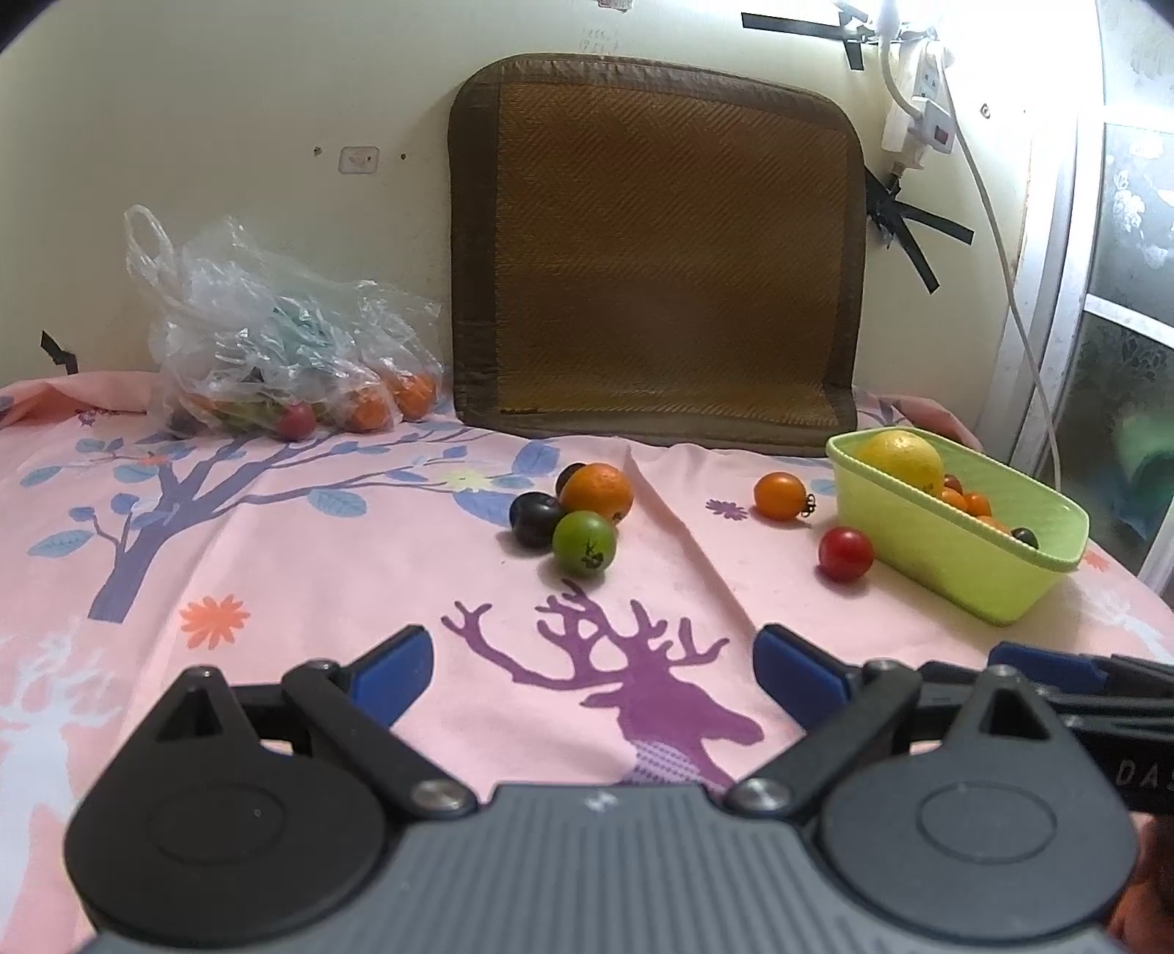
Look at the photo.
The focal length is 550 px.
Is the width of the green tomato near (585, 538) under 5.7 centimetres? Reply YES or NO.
YES
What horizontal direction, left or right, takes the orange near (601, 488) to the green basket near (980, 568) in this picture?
right
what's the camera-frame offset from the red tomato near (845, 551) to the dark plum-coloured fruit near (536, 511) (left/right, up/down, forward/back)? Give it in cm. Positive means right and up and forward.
-15.2, 2.0, -0.2
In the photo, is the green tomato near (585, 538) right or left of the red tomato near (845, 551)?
left
